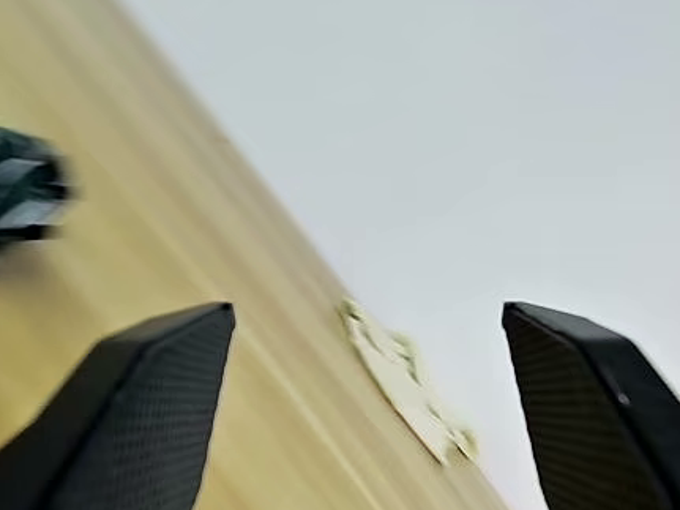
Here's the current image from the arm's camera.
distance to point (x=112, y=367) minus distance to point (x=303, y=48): -59.5 cm
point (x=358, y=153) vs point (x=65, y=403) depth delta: 60.8 cm
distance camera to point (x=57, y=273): 24.3 cm
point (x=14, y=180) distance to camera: 19.6 cm
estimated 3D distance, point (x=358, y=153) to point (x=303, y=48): 15.8 cm
